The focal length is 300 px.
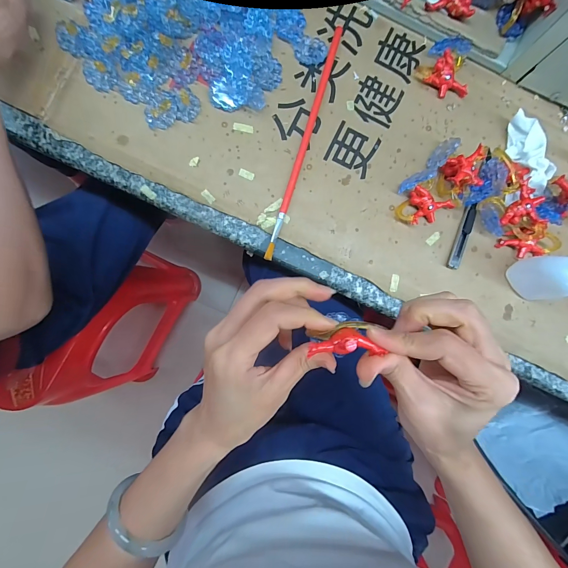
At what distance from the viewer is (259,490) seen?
12.64 inches

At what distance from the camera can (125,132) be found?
1.028 ft

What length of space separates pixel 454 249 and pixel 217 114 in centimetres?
29.0

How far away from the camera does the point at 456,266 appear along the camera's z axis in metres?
0.32

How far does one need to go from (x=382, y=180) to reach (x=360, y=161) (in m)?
0.03

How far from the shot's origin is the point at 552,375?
33.7 centimetres

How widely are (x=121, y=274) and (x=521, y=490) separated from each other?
0.84 m

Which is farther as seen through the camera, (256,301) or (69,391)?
(69,391)

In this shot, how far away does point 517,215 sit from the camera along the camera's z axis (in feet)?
1.00

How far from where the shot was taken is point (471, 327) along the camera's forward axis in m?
0.18

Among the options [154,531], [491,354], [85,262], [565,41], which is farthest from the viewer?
[85,262]

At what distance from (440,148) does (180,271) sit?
0.82 meters

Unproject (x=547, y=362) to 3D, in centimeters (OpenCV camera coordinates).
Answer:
(28.8, 8.6, 33.1)

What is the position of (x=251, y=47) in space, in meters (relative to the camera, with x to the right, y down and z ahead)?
(-0.033, -0.244, 0.313)

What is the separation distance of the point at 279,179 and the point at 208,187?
7.5cm

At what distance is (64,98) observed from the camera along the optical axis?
0.31m

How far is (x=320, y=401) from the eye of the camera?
1.363ft

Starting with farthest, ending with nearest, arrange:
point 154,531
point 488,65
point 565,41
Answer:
point 488,65
point 565,41
point 154,531

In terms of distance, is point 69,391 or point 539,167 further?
point 69,391

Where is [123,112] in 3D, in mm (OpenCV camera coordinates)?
(-166, -178, 314)

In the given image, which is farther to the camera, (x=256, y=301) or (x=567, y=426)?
(x=567, y=426)

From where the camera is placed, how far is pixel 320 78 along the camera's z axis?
12.97 inches

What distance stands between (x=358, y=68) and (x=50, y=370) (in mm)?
668
